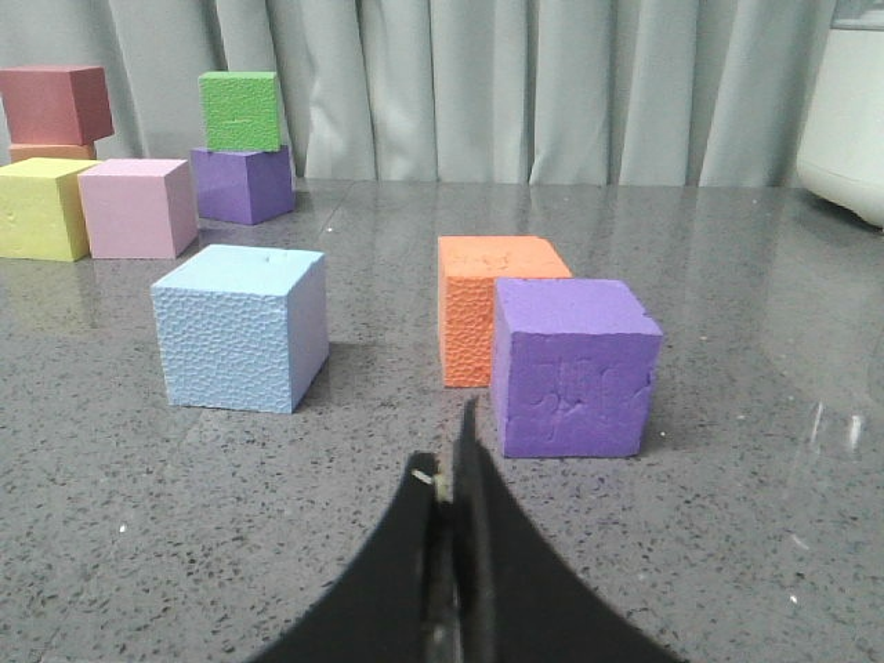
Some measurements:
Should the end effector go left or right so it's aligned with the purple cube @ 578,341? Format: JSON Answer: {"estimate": "right"}
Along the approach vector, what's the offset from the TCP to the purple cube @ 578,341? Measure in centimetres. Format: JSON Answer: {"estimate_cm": 14.5}
